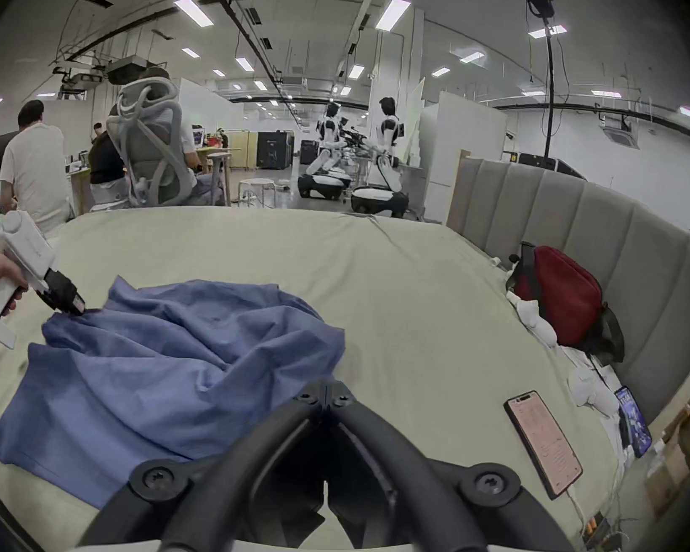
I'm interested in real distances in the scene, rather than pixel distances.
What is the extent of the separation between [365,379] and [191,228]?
0.701 meters

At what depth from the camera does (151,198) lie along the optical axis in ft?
3.071

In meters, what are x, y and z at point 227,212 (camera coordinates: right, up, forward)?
(-0.463, 0.253, 0.852)

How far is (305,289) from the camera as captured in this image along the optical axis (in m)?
0.444

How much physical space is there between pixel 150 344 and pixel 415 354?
1.231 feet

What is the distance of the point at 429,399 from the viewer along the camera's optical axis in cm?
26.2

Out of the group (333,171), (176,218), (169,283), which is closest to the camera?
(169,283)

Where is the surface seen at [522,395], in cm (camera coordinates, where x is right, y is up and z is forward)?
(26.6, -17.4, 26.4)

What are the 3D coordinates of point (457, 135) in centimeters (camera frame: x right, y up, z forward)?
(140.3, 172.1, 242.9)

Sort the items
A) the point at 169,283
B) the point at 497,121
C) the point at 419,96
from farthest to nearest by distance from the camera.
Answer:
1. the point at 419,96
2. the point at 497,121
3. the point at 169,283

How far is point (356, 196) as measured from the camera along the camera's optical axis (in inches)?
109.19

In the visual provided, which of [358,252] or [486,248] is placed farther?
[486,248]

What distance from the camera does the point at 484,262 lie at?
0.703m

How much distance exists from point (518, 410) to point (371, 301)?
306 mm

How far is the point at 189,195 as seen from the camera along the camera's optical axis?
1083 mm

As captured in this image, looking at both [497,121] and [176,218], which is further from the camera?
[497,121]

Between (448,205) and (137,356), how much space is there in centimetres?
120.3

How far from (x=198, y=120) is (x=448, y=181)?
21.015ft

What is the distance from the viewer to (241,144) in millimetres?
5756

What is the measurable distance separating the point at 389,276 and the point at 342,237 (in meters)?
0.257

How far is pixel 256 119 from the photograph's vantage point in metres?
5.970

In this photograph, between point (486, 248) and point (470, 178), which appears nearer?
point (486, 248)

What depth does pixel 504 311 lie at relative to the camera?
0.460 m
